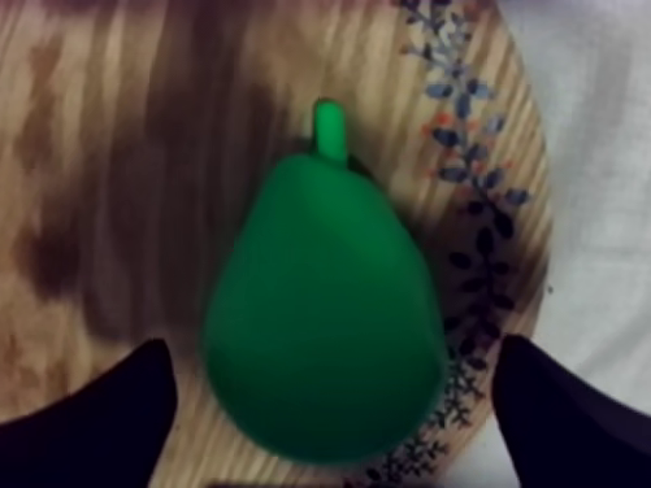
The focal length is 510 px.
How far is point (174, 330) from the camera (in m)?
0.163
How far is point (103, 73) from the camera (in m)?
0.129
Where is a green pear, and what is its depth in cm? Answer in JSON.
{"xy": [321, 325], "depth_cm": 10.8}
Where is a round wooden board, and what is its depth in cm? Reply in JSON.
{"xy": [60, 195], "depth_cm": 14.2}
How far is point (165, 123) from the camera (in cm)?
13.7
